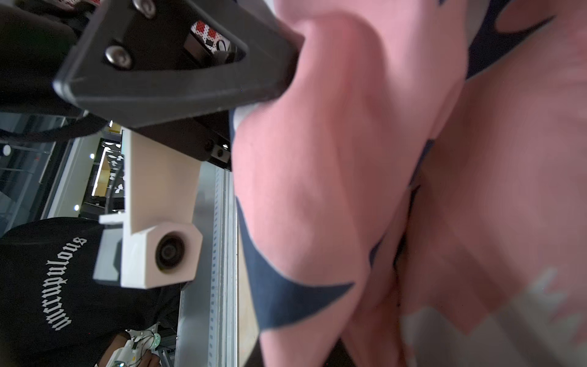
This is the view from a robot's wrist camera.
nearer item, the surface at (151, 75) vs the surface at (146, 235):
surface at (151, 75)
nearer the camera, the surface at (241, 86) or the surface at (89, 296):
surface at (241, 86)
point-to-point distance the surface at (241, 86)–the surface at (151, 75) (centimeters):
3.6
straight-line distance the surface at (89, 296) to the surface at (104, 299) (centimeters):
4.3
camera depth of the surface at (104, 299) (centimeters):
71.8
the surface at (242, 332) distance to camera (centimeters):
24.0
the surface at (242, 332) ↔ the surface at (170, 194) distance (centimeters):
19.6
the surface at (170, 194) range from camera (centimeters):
12.3
